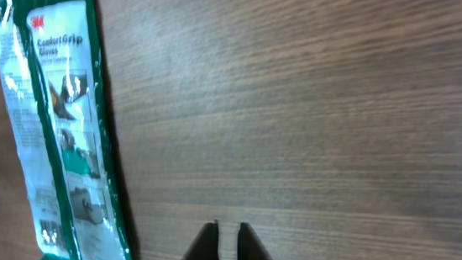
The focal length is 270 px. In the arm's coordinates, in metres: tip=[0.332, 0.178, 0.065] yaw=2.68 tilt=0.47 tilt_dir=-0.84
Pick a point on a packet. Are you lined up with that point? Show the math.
Packet: at (40, 15)
Going straight down, the gripper lands at: (283, 165)
Offset right in the image ≈ -0.191 m
Offset up in the image ≈ 0.093 m
Image right, in the arm's axes = (cos(yaw), sin(yaw)) = (cos(2.68), sin(2.68)) = (-0.895, 0.445)
Image up, in the arm's axes = (-sin(yaw), cos(yaw)) = (-0.445, -0.895)
Move = offset right × image right + offset up × image up = -0.191 × (-0.895, 0.445) + 0.093 × (-0.445, -0.895) = (0.130, -0.168) m
Target = tip + move = (0.332, 0.178) + (0.130, -0.168) = (0.462, 0.010) m
Distance to move = √(0.130² + (-0.168)²) = 0.212 m
Lined up (within 0.02 m)? 0.212 ≥ 0.02, so no
